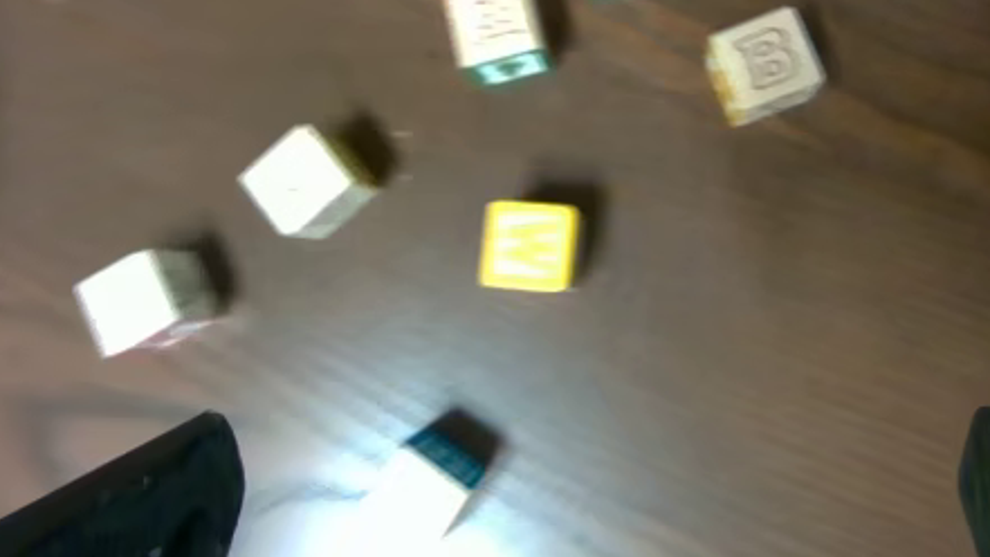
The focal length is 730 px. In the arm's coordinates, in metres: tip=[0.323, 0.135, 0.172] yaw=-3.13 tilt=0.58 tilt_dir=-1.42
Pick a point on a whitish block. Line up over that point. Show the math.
Whitish block: at (764, 68)
Spot straight below the gripper: (631, 369)
Offset right in the picture ≈ 0.046 m
Offset up in the picture ≈ 0.105 m
Picture right, in the arm's axes = (cos(yaw), sin(yaw)) = (cos(-3.13), sin(-3.13)) = (-1.000, -0.012)
Picture up, in the arm's axes = (-sin(yaw), cos(yaw)) = (0.012, -1.000)
Move = offset right × picture right + offset up × picture up = 0.046 × (-1.000, -0.012) + 0.105 × (0.012, -1.000) = (-0.045, -0.106) m
Target = tip + move = (0.323, 0.135) + (-0.045, -0.106) = (0.278, 0.029) m
Length of the move = √((-0.045)² + (-0.106)²) = 0.115 m
Lined up before moving (within 0.02 m)? 0.115 ≥ 0.02, so no
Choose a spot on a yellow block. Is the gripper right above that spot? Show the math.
Yellow block: at (530, 230)
Spot straight below the gripper: (631, 369)
Offset right in the picture ≈ -0.034 m
Offset up in the picture ≈ 0.050 m
Picture right, in the arm's axes = (cos(yaw), sin(yaw)) = (cos(-3.13), sin(-3.13)) = (-1.000, -0.012)
Picture up, in the arm's axes = (-sin(yaw), cos(yaw)) = (0.012, -1.000)
Move = offset right × picture right + offset up × picture up = -0.034 × (-1.000, -0.012) + 0.050 × (0.012, -1.000) = (0.035, -0.050) m
Target = tip + move = (0.323, 0.135) + (0.035, -0.050) = (0.358, 0.085) m
Length of the move = √(0.035² + (-0.050)²) = 0.061 m
Lined up (within 0.02 m)? 0.061 ≥ 0.02, so no
